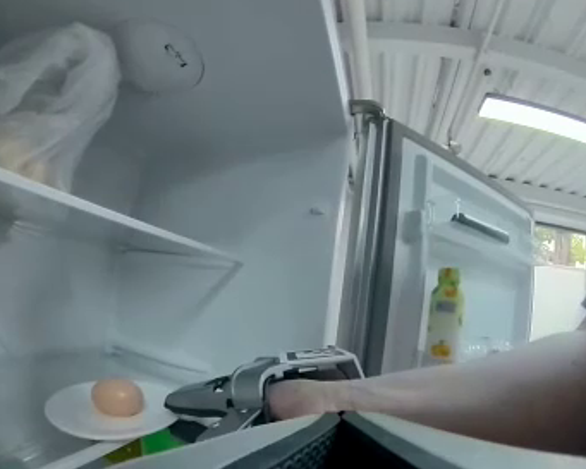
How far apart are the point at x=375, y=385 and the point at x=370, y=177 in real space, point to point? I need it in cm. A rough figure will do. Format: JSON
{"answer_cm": 31}
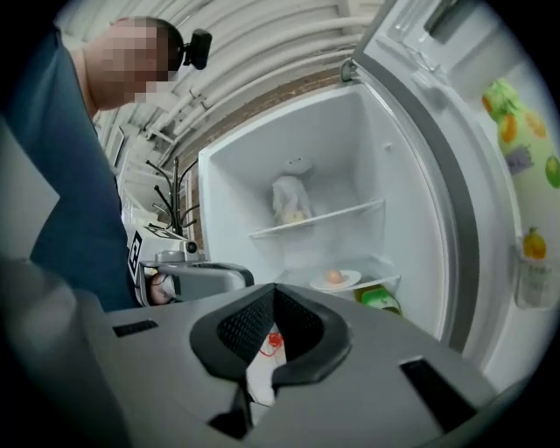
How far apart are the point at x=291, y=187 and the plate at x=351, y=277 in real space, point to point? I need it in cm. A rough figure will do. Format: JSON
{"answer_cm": 35}
